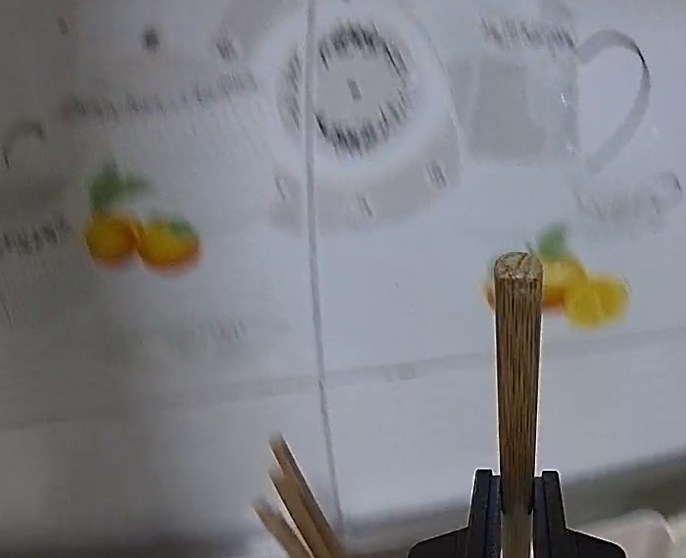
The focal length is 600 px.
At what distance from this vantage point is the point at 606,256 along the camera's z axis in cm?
34.7

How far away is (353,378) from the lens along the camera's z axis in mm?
353

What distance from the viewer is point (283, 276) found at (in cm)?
32.6

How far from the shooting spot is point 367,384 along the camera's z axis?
0.355 m

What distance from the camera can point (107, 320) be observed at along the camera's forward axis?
1.053 ft

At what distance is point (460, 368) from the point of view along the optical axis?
0.360 metres

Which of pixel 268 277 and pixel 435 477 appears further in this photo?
pixel 435 477

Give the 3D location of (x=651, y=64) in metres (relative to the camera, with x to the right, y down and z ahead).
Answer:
(0.173, -0.133, 0.308)

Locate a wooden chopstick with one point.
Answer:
(517, 380)

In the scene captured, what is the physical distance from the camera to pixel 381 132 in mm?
307

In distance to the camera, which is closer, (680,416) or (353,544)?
(353,544)

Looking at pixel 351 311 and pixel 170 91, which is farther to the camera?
pixel 351 311

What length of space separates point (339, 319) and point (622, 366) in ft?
0.652

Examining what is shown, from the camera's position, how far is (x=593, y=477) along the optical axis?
0.401m

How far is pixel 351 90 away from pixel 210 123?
7.3 cm

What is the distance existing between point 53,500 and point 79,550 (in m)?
0.043

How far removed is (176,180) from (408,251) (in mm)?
131

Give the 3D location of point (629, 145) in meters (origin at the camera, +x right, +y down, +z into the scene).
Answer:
(0.165, -0.083, 0.324)
